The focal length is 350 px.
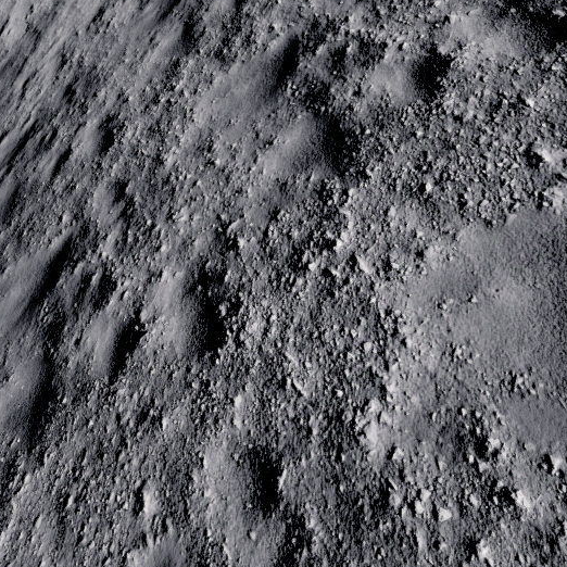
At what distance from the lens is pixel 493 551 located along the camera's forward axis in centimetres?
187

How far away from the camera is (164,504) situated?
2802 mm

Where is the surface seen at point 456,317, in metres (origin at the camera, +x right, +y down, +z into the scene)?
(1.22, 0.24, 2.39)

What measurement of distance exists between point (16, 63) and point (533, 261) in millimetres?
12121

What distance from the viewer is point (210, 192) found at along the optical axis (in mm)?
4059

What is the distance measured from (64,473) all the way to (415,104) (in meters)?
4.78

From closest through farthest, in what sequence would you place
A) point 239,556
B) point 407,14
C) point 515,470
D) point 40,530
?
1. point 515,470
2. point 239,556
3. point 40,530
4. point 407,14

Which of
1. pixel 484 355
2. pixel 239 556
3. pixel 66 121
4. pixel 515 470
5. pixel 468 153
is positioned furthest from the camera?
pixel 66 121

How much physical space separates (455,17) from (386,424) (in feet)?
13.4

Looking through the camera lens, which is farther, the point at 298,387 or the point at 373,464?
the point at 298,387

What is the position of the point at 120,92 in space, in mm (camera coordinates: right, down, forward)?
(-2825, -3324, 6075)

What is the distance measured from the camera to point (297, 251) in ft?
10.5

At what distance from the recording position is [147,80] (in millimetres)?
5832

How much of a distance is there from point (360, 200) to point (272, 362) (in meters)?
1.63

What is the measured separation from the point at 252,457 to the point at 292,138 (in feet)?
10.3

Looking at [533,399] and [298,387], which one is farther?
[298,387]

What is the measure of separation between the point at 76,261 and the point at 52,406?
5.95 ft

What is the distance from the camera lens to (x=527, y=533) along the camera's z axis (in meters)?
1.84

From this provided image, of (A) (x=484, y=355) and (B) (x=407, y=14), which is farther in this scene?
(B) (x=407, y=14)

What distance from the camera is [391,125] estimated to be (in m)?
3.29

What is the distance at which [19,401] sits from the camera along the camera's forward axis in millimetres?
4044

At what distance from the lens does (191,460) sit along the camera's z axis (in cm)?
285

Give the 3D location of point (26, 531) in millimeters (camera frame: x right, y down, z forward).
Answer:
(-2258, 2186, 3285)
